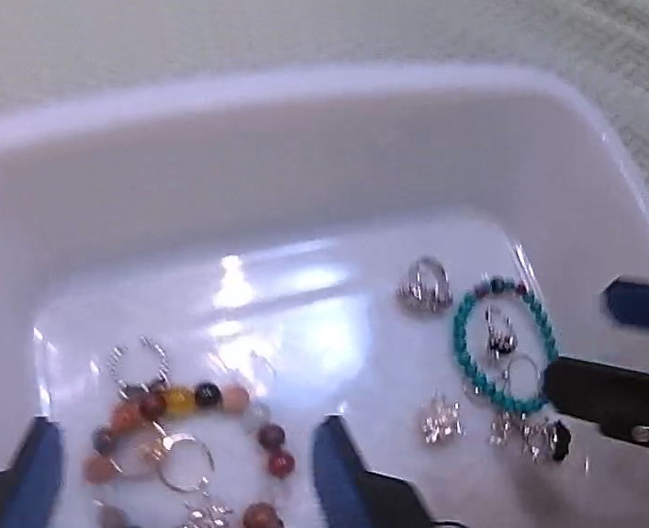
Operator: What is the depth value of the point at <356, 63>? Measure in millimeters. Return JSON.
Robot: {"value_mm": 301}
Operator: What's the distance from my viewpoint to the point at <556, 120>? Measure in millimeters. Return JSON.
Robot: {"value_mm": 244}
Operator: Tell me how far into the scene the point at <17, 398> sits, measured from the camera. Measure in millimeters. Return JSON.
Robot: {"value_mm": 170}
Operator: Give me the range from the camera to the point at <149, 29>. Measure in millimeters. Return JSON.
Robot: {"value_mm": 277}
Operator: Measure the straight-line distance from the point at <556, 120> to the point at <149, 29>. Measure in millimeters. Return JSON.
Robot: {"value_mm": 209}
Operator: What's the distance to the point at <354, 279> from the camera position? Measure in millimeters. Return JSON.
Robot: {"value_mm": 242}
